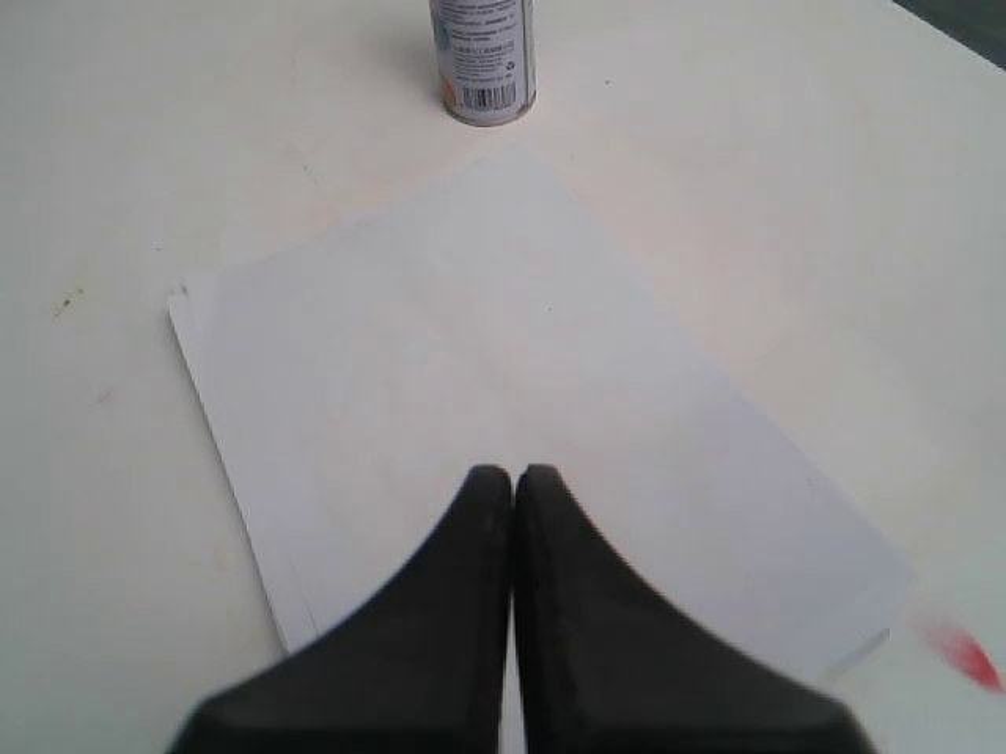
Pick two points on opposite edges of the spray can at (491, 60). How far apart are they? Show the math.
Real span ~ 5.5 cm
Opposite edges: (440, 63), (534, 59)
Span in pixels = sqrt((534 - 440)**2 + (63 - 59)**2) = 94 px
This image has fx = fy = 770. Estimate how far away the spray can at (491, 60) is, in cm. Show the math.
Depth = focal length * real span / span in pixels = 770 * 5.5 / 94 = 45.1 cm
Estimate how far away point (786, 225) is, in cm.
41.4
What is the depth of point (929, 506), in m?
0.32
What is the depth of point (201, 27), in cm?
55.8
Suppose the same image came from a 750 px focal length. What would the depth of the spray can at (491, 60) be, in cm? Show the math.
Depth = focal length * real span / span in pixels = 750 * 5.5 / 94 = 43.9 cm
